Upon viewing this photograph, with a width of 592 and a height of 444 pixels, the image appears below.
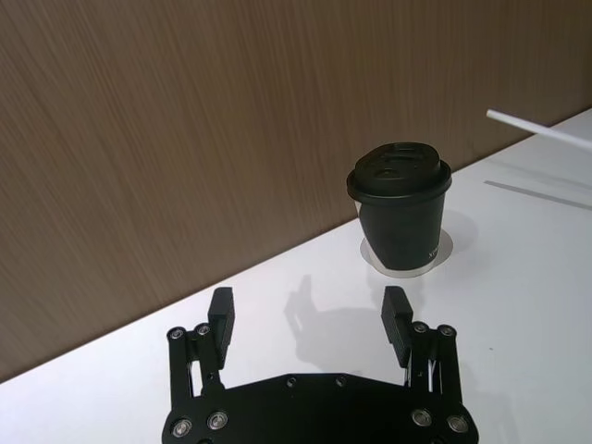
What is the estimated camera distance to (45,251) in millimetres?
317

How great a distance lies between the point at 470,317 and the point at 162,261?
0.29 meters

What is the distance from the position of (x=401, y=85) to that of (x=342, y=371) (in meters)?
0.32

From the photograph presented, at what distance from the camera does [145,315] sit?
1.263 ft

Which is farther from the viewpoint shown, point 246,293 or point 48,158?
point 246,293

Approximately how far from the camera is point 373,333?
298 mm

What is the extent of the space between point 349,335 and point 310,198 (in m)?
0.17

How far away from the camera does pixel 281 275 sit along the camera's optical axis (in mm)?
392

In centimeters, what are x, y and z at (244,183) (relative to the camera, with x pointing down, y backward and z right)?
(-4.2, -37.8, -5.2)

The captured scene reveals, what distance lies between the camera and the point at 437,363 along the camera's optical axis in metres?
0.14

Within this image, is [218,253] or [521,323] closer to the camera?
[521,323]

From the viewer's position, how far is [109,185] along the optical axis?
1.052ft

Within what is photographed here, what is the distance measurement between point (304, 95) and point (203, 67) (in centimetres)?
10.5

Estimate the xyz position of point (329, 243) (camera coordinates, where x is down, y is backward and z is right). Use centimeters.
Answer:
(2.3, -42.5, 4.0)

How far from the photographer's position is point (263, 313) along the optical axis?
346mm

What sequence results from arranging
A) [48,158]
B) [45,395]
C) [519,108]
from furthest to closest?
[519,108] → [45,395] → [48,158]

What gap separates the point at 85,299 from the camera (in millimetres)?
349

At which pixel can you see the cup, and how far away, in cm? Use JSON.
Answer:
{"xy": [400, 208], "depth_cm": 29.4}
